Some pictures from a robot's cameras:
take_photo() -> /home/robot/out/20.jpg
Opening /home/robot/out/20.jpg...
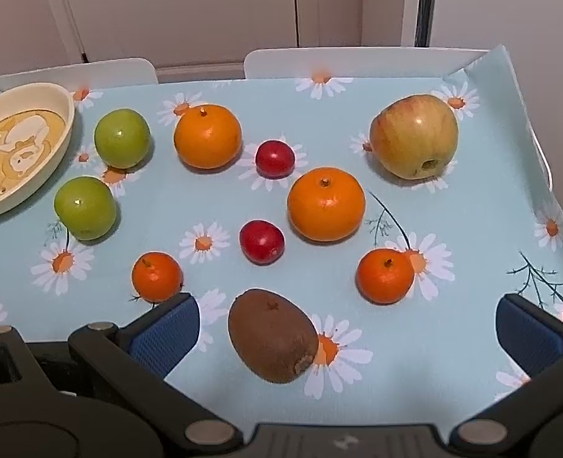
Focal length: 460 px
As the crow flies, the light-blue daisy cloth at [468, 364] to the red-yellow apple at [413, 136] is 17.4 cm.
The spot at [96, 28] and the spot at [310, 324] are 144.7 cm apart.
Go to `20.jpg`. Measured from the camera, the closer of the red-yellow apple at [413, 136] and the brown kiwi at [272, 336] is the brown kiwi.
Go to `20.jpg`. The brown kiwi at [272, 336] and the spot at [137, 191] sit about 20.5 cm from each other.
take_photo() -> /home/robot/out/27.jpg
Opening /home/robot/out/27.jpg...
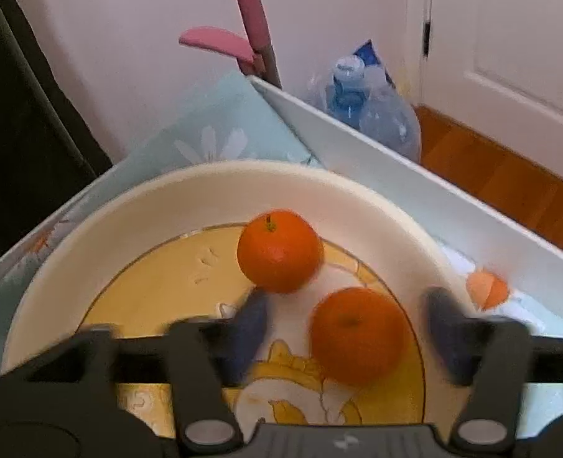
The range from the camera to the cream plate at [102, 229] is 21.5 cm.
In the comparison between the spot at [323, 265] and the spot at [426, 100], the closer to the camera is the spot at [323, 265].
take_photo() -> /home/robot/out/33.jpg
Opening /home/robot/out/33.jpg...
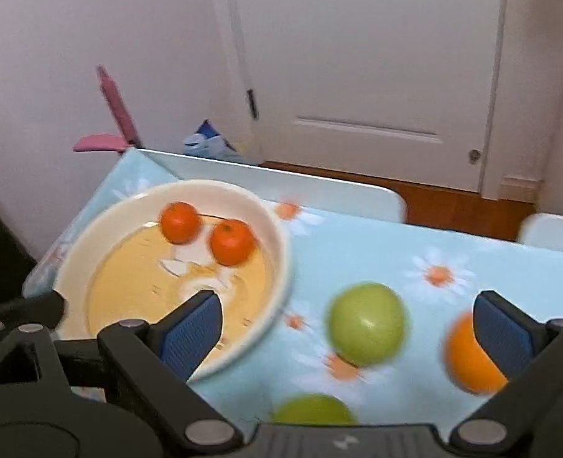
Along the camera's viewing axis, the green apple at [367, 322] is 28.2 cm out.
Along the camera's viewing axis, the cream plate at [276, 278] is 33.8 cm out.
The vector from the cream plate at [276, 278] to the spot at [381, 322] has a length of 8.9 cm.
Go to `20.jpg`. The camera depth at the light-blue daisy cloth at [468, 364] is 28.0 cm.
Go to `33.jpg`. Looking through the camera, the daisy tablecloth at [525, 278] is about 32.5 cm away.
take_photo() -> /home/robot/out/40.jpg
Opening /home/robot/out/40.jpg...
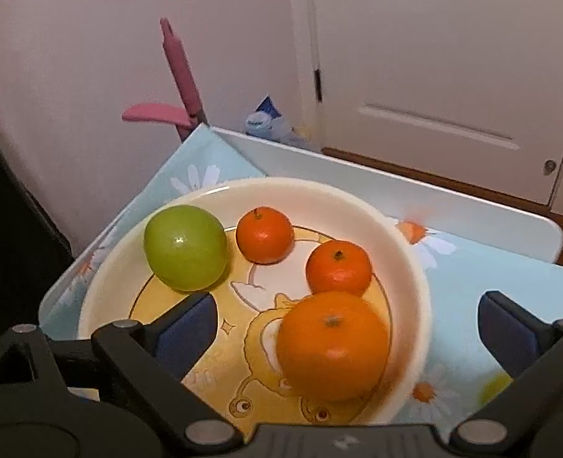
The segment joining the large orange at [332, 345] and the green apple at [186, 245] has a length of 10.5 cm.
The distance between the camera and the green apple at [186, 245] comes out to 26.5 cm.
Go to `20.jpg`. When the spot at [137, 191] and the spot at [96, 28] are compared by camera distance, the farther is the spot at [96, 28].
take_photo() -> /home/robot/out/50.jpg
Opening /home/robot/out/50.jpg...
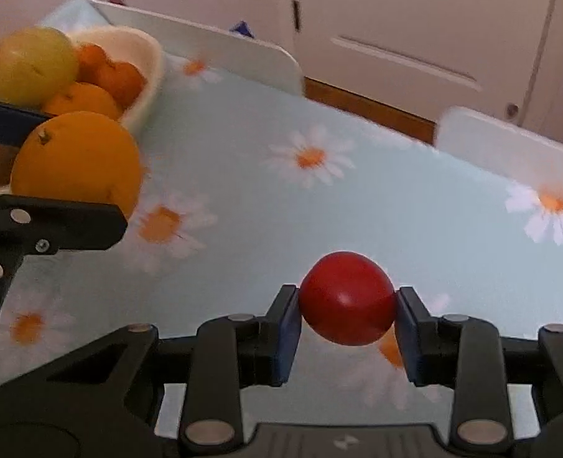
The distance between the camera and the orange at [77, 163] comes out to 16.3 cm.
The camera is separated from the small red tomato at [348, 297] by 13.4 cm.
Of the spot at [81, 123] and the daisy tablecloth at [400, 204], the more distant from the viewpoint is the daisy tablecloth at [400, 204].
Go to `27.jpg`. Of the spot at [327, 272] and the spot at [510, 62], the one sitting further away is the spot at [510, 62].
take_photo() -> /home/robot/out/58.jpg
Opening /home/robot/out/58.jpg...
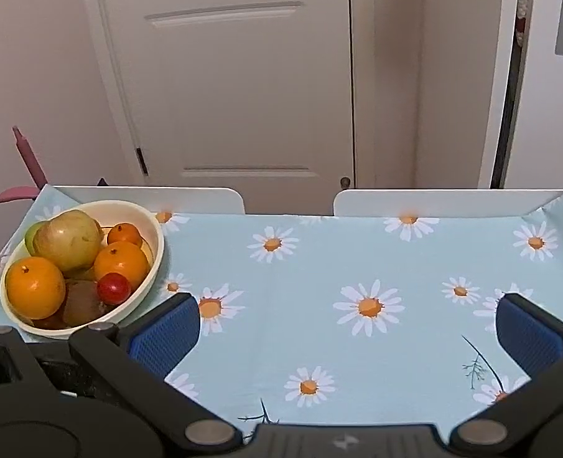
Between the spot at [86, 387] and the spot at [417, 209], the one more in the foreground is the spot at [86, 387].
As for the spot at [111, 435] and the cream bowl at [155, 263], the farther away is the cream bowl at [155, 263].
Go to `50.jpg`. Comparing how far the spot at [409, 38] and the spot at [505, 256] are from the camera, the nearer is the spot at [505, 256].
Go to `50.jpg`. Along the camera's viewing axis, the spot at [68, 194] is 16.0 cm out.
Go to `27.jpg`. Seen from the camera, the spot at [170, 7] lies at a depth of 67.9 cm.
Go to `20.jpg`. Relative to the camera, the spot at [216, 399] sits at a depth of 28.7 cm.
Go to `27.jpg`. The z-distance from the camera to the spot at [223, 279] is 21.8 cm.
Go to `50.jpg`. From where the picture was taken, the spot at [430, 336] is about 10.0 cm away.
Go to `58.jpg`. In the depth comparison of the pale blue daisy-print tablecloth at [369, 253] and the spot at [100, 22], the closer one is the pale blue daisy-print tablecloth at [369, 253].
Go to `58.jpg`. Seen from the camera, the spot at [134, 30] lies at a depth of 129.5 cm.
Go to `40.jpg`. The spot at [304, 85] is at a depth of 138.8 cm.
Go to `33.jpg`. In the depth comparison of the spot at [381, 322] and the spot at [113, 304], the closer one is the spot at [381, 322].
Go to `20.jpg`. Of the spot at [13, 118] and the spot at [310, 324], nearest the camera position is the spot at [310, 324].
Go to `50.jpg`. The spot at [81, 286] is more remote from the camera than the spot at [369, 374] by 4.6 cm.
